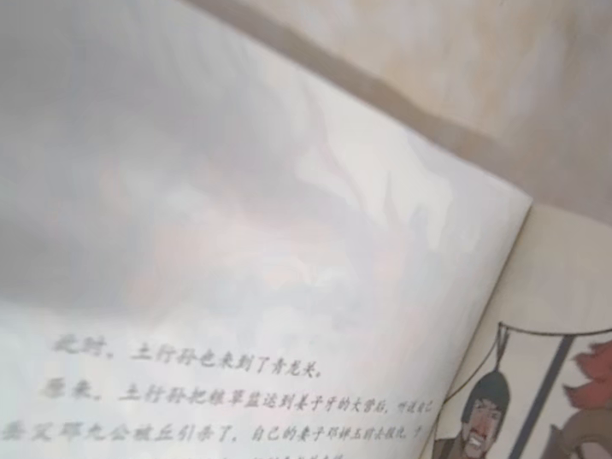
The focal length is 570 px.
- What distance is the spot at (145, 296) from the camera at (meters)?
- 0.113 m
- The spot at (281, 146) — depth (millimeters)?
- 121 mm
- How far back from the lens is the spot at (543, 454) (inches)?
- 6.1 in
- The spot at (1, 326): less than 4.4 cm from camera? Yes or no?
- no
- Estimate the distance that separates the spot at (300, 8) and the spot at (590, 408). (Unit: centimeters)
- 12.0 cm
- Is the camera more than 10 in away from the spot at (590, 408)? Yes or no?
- no
